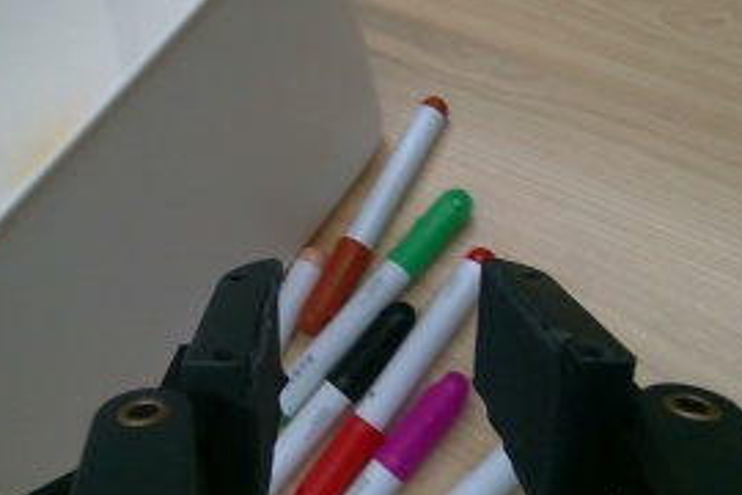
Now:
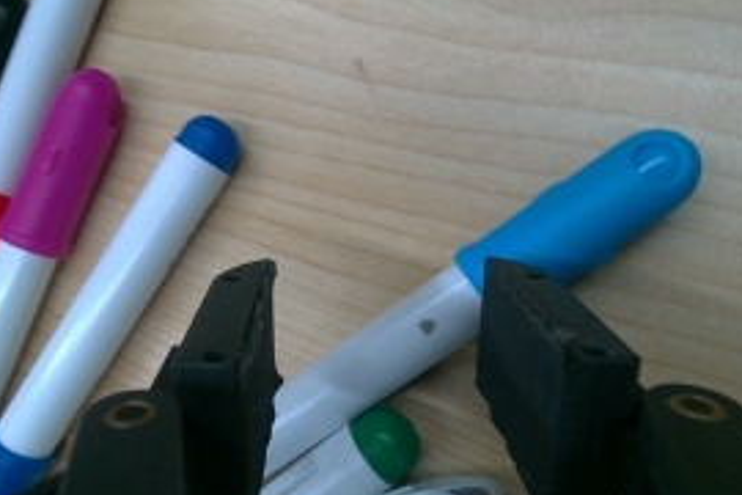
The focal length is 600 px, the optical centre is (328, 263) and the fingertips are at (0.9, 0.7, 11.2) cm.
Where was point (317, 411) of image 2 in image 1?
out of view
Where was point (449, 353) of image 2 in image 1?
out of view
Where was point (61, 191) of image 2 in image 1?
[419, 441]
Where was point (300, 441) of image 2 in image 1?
out of view
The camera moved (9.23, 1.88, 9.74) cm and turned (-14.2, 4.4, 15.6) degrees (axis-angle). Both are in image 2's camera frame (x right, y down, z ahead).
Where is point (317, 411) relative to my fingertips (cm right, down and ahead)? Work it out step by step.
Match in image 1: out of view, so can't triangulate
Depth ≈ 11.8 cm
Right of the camera = (x - centre x) · depth / focal length = (317 - 328) · 11.8 / 600 = -0.2 cm
Down from the camera = (y - centre y) · depth / focal length = (411 - 263) · 11.8 / 600 = 2.9 cm
From the fingertips = (right, down, depth) - fingertips = (-0.2, 2.9, 11.8) - (0.9, 0.7, 11.2) = (-1.1, 2.2, 0.6) cm
Between the fingers? no
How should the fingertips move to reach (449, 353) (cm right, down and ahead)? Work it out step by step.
Match in image 1: out of view, so can't triangulate
Depth ≈ 11.8 cm
Right of the camera = (x - centre x) · depth / focal length = (449 - 328) · 11.8 / 600 = 2.4 cm
Down from the camera = (y - centre y) · depth / focal length = (353 - 263) · 11.8 / 600 = 1.8 cm
From the fingertips = (right, down, depth) - fingertips = (2.4, 1.8, 11.8) - (0.9, 0.7, 11.2) = (1.5, 1.1, 0.6) cm
Between the fingers? maybe
